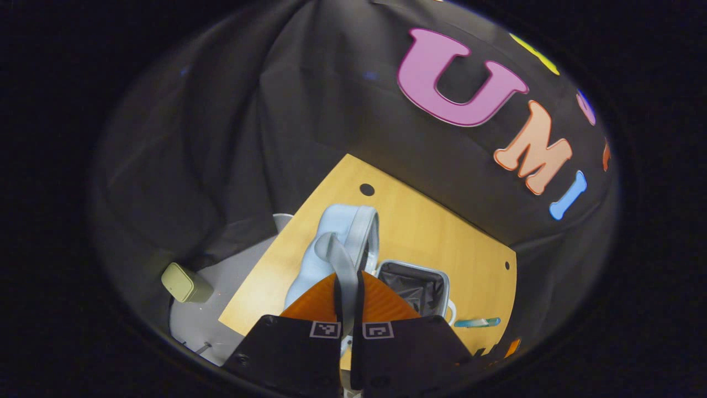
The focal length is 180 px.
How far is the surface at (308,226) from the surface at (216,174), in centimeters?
43.0 centimeters
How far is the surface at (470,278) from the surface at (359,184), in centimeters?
56.6 centimeters
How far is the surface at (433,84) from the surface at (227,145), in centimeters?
65.5 centimeters
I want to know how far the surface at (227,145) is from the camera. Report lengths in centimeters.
46.2 centimeters
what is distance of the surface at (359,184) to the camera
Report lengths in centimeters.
58.2 centimeters
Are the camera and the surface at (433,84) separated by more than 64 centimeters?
No
